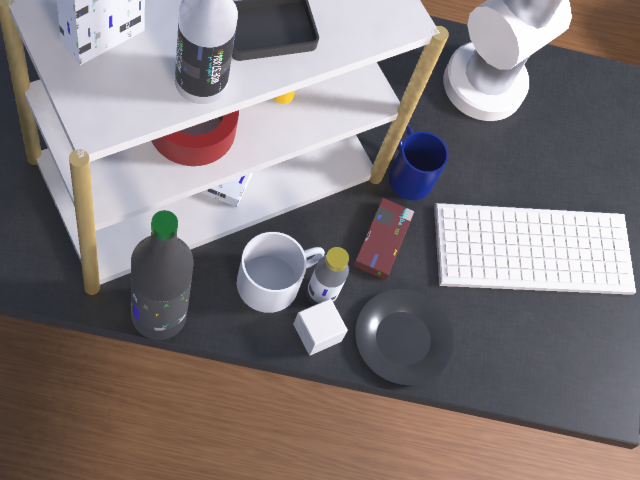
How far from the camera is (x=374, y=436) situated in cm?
234.8

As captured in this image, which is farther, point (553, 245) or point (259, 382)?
point (259, 382)

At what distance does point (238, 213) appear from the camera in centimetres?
150.7

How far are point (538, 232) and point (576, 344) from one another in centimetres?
17.7

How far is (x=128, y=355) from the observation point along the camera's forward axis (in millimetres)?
2334

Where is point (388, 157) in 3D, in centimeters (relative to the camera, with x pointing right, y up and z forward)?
(9.9, 11.9, 150.7)

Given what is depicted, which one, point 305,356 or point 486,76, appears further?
point 486,76

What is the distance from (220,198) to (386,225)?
0.246 metres

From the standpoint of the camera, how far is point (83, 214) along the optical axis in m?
1.206

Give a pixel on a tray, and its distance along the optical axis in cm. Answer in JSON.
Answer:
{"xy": [273, 29], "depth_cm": 120.8}

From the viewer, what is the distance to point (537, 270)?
155.1 cm

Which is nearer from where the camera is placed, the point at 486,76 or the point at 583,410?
the point at 583,410

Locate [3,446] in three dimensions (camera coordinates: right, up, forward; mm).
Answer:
(-670, -437, 2210)

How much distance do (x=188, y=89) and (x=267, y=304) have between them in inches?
15.88

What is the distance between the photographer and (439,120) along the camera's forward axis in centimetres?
164.8

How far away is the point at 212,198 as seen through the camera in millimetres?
1510

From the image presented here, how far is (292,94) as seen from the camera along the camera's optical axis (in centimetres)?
137.0

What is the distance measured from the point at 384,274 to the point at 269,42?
439 mm
